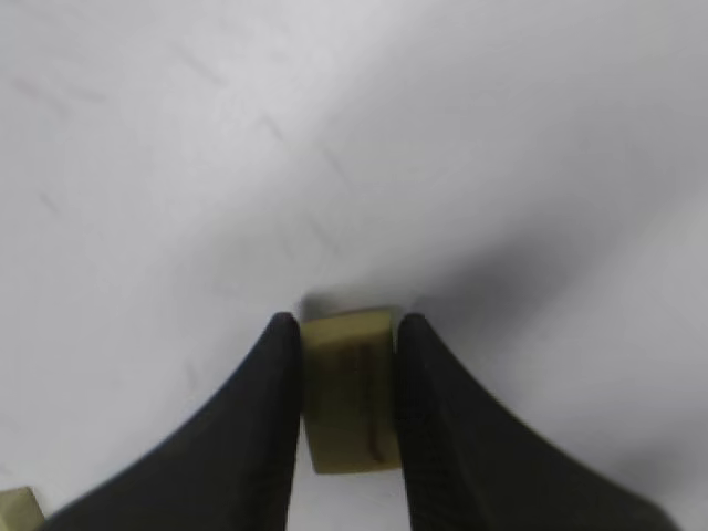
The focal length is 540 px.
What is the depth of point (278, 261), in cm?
12.5
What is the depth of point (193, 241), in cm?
12.4
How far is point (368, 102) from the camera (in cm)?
11.3
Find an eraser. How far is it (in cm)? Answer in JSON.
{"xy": [351, 388], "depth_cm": 11.5}
